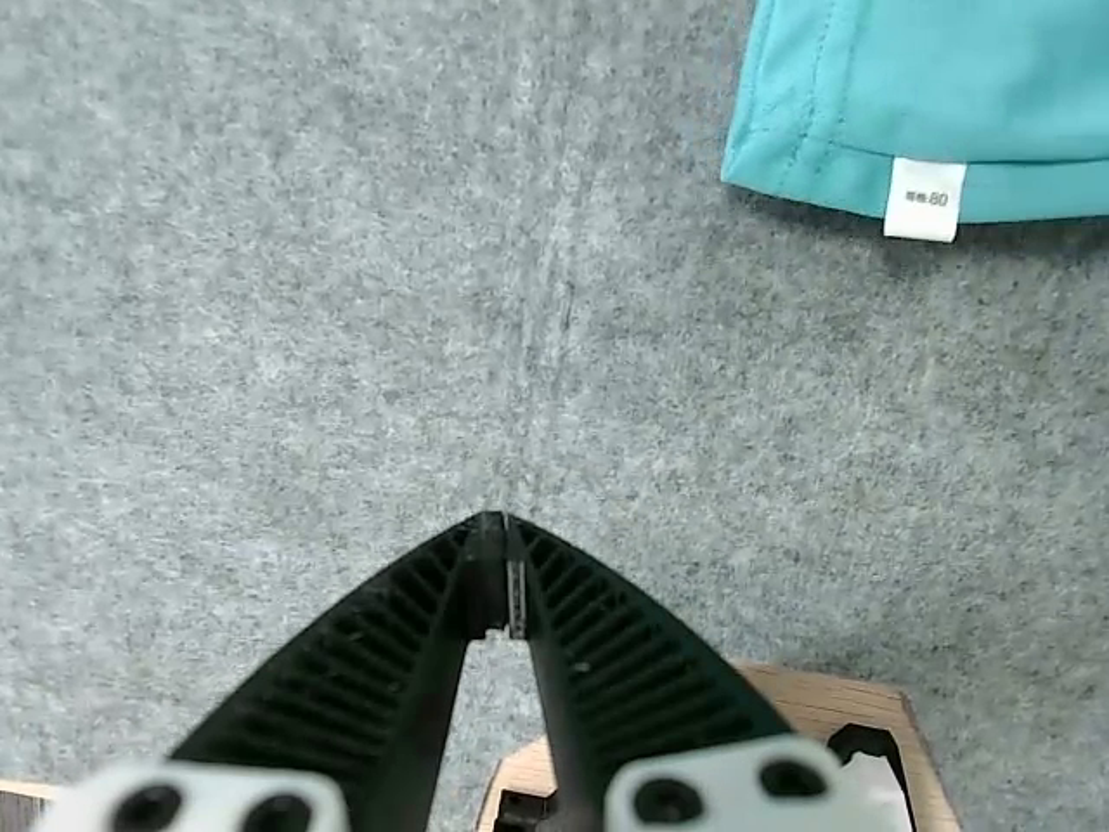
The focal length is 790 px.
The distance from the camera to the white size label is 17 centimetres.
